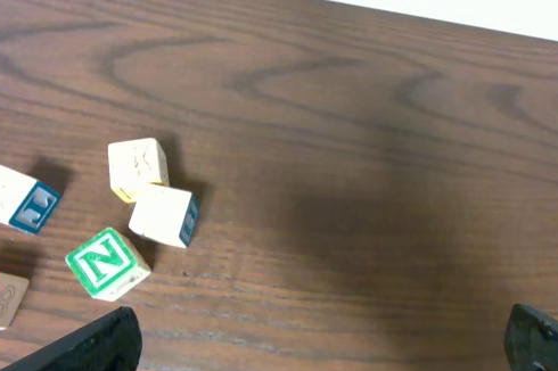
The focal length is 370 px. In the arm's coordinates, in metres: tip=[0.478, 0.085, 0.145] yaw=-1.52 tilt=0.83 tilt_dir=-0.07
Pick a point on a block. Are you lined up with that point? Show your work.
Block: pixel (8, 197)
Spot straight below the gripper: (286, 348)
Offset right in the picture ≈ -0.167 m
Offset up in the picture ≈ 0.081 m
Picture right, in the arm's axes = (cos(yaw), sin(yaw)) = (cos(-1.52), sin(-1.52)) = (0.051, -0.999)
Picture up, in the arm's axes = (-sin(yaw), cos(yaw)) = (0.999, 0.051)
Move = offset right × picture right + offset up × picture up = -0.167 × (0.051, -0.999) + 0.081 × (0.999, 0.051) = (0.072, 0.171) m
New position = tip + move = (0.478, 0.085) + (0.072, 0.171) = (0.550, 0.256) m
Length of the move = √(0.072² + 0.171²) = 0.186 m
Lined up (within 0.02 m)? 0.186 ≥ 0.02, so no
